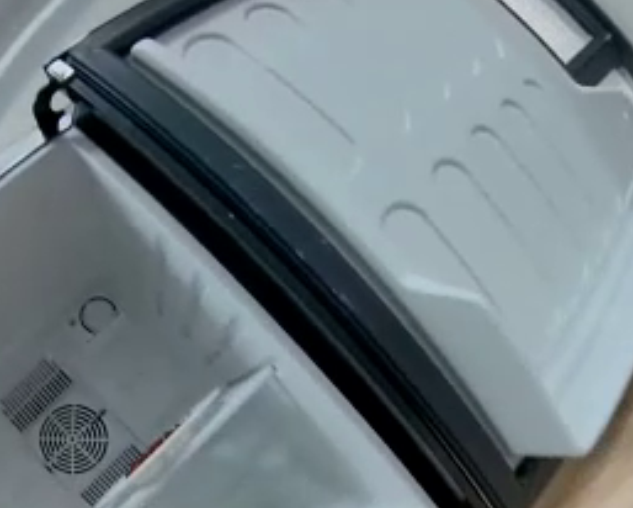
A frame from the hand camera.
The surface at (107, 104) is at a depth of 0.22 m.
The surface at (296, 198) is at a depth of 0.22 m.
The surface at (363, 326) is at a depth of 0.21 m.
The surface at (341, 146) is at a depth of 0.26 m.
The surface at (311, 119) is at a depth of 0.26 m.
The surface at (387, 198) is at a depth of 0.26 m.
